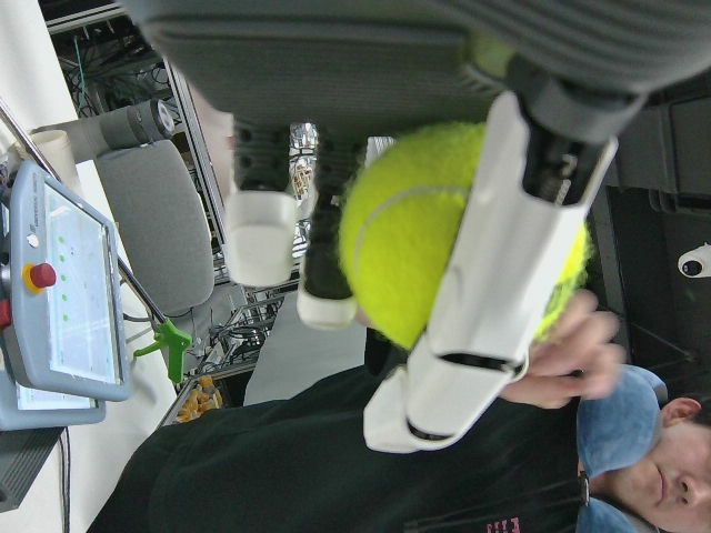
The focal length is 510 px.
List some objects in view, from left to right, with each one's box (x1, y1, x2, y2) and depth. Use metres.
gray office chair: [41, 100, 214, 315], 1.399 m
green plastic clamp: [134, 319, 192, 383], 1.126 m

